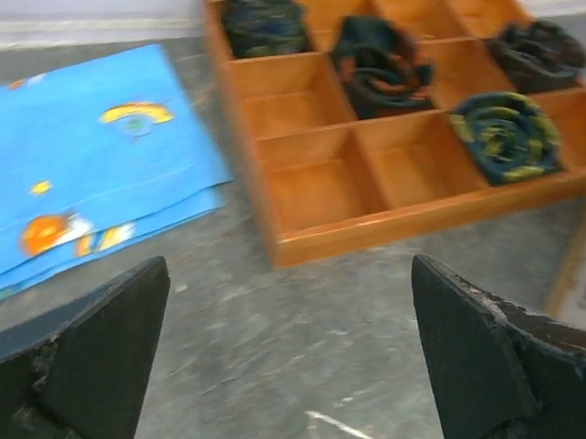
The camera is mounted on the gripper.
How much farther the spot at (580, 220) is than the spot at (320, 354) from the camera: 9.2 centimetres.
How much farther the spot at (256, 44) is than the spot at (456, 319) from the camera: 27.5 centimetres.
How much farther the spot at (397, 92) is than the spot at (396, 378) from the camera: 6.4 centimetres.
The spot at (15, 239) has a depth from the camera of 30.3 centimetres.
